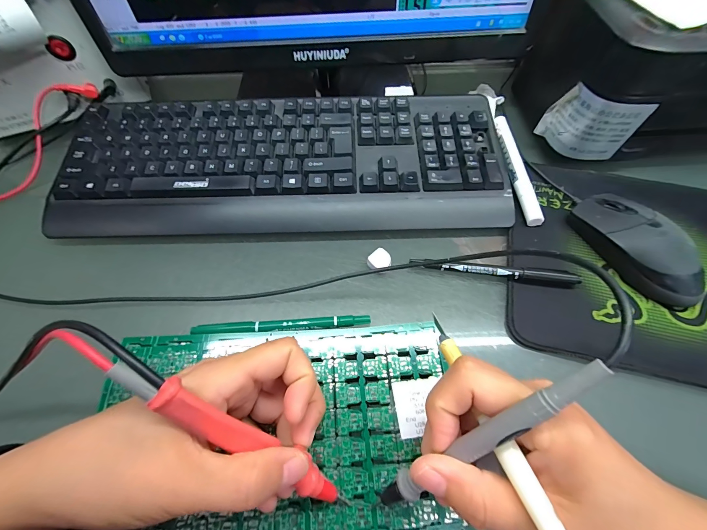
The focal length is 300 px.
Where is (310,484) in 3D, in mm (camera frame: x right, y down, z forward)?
(-22, 110, 152)

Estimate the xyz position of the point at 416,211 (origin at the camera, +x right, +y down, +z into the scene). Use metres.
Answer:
(0.059, -0.050, 0.277)

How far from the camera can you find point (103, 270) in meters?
0.28

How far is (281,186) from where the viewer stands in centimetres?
28.0

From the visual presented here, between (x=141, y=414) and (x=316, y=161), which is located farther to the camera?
(x=316, y=161)

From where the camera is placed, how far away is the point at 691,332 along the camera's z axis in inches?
9.33

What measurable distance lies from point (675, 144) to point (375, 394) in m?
0.39

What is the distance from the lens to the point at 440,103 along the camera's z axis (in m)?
0.33

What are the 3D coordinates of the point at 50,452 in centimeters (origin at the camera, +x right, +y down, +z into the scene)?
(-12.8, 7.9, 12.7)

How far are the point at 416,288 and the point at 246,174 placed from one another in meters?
0.19

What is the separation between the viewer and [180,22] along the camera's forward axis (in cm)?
28.7

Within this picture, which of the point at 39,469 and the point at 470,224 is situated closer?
the point at 39,469

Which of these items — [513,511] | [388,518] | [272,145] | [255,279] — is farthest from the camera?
[272,145]

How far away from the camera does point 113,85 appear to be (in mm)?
349

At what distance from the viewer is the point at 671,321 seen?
242 mm

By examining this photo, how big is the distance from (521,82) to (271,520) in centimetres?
49.0

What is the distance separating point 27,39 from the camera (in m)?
0.28

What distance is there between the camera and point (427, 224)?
0.28 m

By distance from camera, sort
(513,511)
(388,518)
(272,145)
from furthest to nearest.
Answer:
(272,145) → (388,518) → (513,511)

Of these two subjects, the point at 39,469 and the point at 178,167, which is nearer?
the point at 39,469

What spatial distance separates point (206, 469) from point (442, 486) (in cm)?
10.0

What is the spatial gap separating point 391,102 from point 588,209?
218 millimetres

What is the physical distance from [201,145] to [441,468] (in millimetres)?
326
